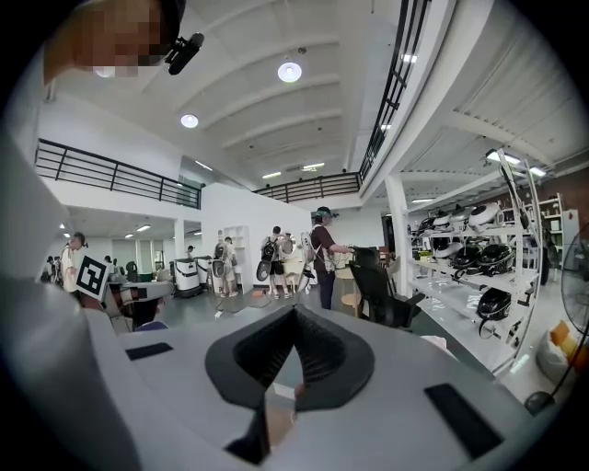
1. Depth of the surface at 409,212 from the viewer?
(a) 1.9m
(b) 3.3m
(a) 1.9m
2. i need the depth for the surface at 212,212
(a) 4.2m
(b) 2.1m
(a) 4.2m
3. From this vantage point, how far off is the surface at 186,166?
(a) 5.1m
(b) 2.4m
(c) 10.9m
(a) 5.1m
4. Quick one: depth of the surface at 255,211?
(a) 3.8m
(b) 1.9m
(a) 3.8m
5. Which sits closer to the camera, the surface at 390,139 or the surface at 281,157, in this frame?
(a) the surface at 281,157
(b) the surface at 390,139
(b) the surface at 390,139
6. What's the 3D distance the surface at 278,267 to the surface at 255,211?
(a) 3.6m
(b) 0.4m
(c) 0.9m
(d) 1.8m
(d) 1.8m
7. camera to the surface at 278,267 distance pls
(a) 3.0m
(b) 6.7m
(a) 3.0m
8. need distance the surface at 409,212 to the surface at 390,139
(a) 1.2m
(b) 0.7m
(a) 1.2m
